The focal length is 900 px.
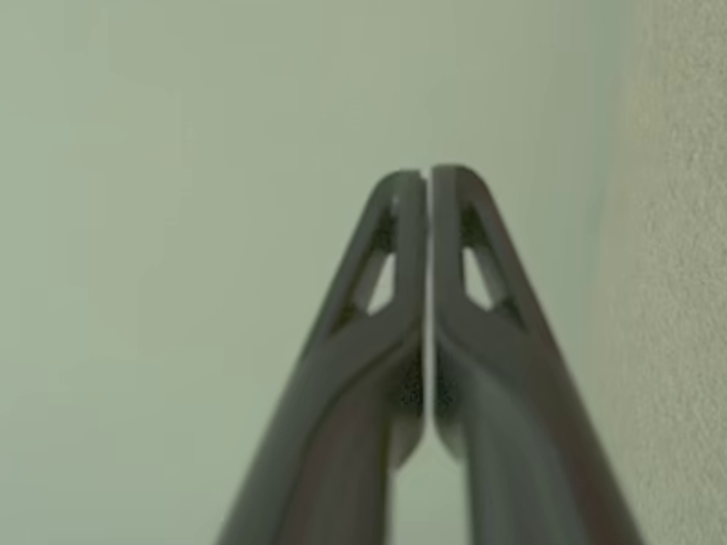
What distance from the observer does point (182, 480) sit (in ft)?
3.74

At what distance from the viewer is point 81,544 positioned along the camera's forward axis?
1.21 m

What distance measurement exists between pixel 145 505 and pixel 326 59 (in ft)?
2.17

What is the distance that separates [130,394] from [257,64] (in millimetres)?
438

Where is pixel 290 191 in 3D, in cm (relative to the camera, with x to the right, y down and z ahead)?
(-6.8, -7.7, 85.1)

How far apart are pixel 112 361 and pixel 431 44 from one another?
1.613 feet

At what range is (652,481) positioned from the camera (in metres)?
0.41

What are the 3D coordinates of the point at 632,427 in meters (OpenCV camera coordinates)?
(0.126, 0.071, 0.435)

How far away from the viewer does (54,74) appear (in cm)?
75.4

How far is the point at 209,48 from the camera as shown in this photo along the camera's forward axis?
745mm

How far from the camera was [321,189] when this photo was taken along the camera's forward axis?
2.788 ft

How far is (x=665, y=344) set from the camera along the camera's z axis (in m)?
0.38

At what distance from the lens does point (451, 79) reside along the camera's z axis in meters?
0.78

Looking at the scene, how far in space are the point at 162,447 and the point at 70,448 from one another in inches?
4.02

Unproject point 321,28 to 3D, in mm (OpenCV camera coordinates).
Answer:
(-35, -203, 735)

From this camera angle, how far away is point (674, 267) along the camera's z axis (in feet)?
1.16
